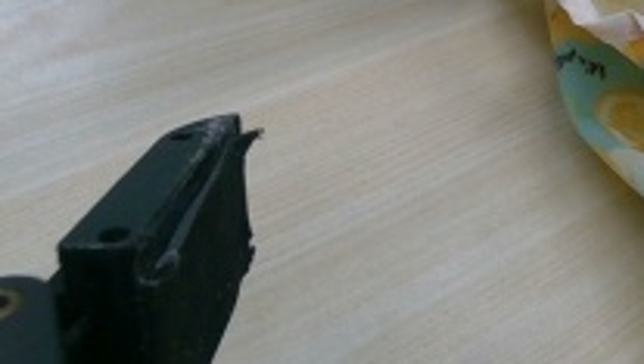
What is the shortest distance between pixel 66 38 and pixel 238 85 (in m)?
0.060

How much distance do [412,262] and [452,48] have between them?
8.6cm

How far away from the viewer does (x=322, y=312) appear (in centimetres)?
15.9

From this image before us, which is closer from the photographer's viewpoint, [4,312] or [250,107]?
[4,312]

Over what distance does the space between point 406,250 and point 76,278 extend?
4.21 inches

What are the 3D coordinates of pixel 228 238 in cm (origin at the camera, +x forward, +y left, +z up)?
(9.6, 1.2, -0.7)

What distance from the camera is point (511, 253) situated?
6.60 inches

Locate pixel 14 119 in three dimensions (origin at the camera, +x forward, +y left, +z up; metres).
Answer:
(0.201, 0.085, 0.018)

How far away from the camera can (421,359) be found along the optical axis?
0.494ft

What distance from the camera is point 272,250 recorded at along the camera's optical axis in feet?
0.558

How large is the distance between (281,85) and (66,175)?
0.211 feet

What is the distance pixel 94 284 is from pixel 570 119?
162 millimetres

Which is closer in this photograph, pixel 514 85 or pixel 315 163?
pixel 315 163

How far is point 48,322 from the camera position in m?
0.067

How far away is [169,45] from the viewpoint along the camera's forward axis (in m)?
0.222

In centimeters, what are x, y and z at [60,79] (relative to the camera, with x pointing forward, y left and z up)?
(21.1, 7.7, 3.1)

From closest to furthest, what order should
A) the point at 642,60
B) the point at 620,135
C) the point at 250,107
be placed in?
the point at 642,60, the point at 620,135, the point at 250,107

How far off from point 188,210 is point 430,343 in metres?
0.087

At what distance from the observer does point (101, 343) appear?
0.074m

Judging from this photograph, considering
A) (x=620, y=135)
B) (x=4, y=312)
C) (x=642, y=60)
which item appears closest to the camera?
(x=4, y=312)

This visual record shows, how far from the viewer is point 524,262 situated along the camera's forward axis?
0.544ft

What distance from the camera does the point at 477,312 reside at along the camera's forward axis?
0.158 meters

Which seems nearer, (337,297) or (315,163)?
(337,297)
